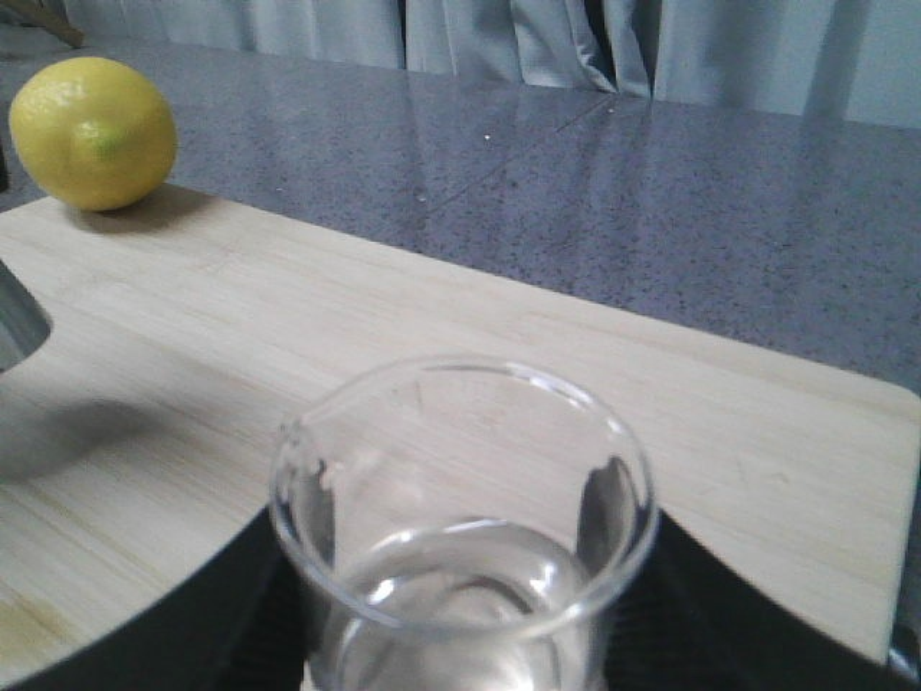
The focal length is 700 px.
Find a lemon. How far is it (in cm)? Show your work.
Position in the image: (91, 123)
Endpoints: (32, 178), (154, 86)
Apparent size = √((154 − 32)² + (178 − 86)²) = 153 px
True size ≈ 6.3 cm
Depth = focal length × true size ÷ apparent size = 700 × 6.3 ÷ 153 = 28.8 cm
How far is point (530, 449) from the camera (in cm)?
11.4
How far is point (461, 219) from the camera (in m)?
0.355
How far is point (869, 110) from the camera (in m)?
0.481
